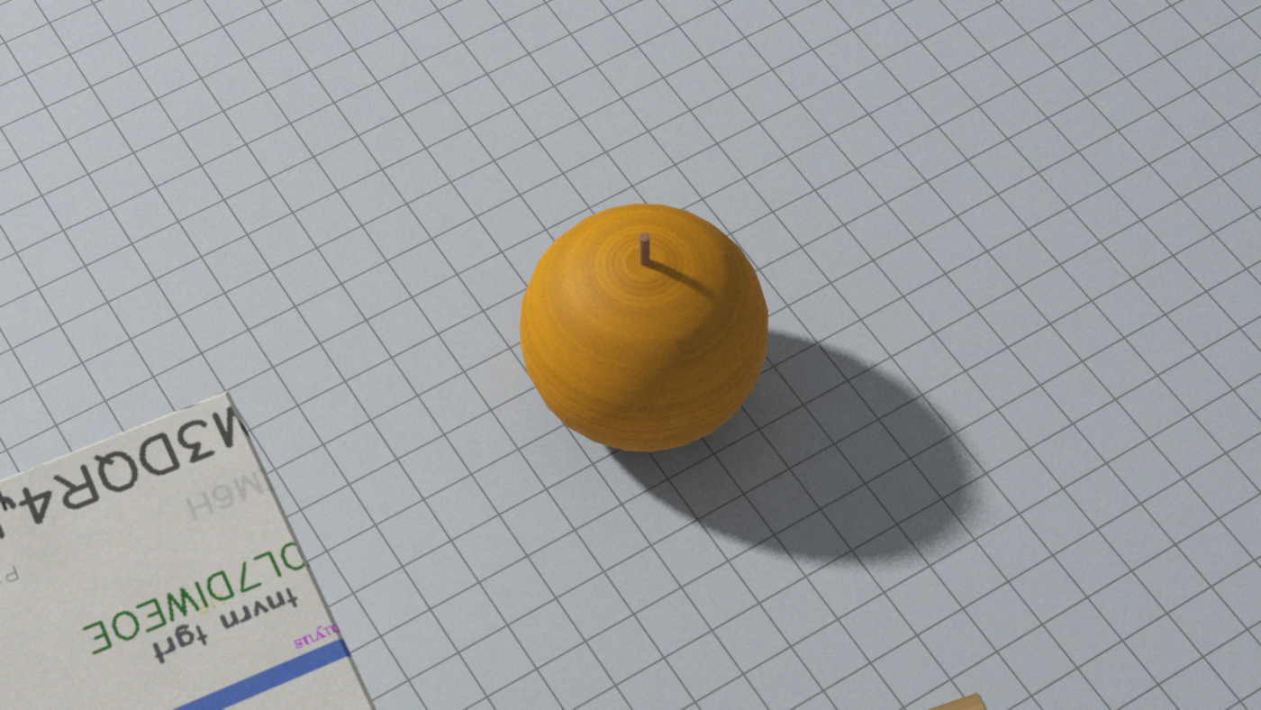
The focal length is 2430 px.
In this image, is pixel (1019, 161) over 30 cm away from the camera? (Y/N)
Y.
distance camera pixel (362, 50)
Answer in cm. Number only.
69.0
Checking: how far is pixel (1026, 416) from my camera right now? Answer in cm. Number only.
62.4
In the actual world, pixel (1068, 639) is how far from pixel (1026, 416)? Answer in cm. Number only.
6.3
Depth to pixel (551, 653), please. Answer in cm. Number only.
58.8
